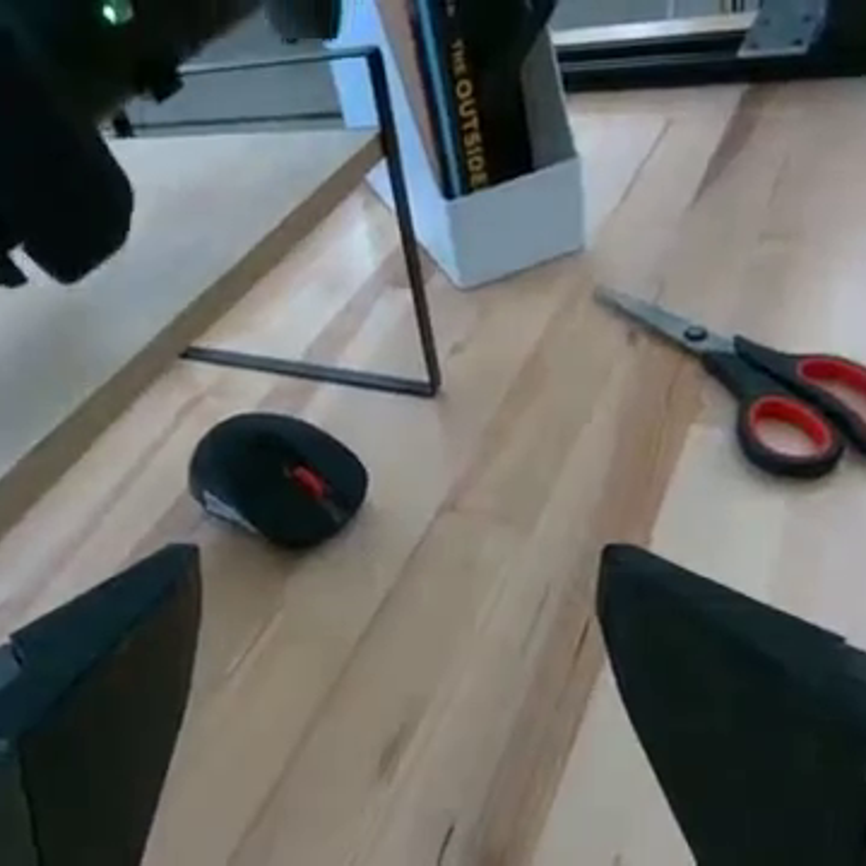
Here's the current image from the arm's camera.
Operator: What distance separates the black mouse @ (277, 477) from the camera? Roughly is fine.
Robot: Somewhere near 15 inches.
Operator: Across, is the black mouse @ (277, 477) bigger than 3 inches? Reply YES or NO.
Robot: NO
